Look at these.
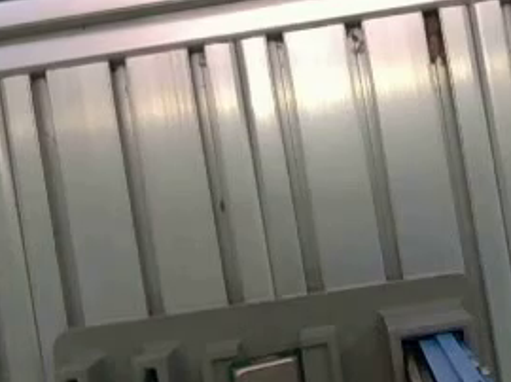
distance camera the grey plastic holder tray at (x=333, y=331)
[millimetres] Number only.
363
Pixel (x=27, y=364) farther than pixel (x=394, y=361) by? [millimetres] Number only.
64
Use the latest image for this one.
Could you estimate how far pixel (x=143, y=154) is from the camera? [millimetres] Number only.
388
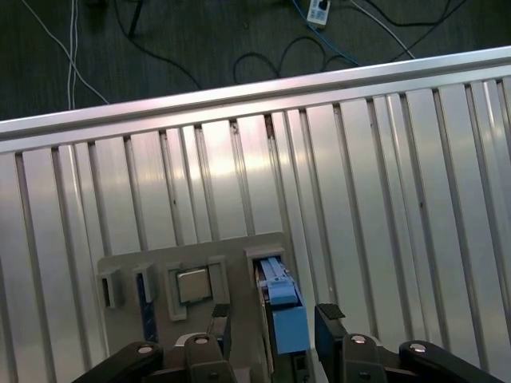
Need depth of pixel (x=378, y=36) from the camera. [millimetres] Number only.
1239
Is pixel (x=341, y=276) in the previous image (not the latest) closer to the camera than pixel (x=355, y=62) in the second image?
Yes.
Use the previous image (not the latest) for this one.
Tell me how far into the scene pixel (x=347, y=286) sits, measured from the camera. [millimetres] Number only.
376
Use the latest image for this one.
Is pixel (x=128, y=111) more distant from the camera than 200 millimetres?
Yes.
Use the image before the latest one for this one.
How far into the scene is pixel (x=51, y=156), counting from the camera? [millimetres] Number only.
398
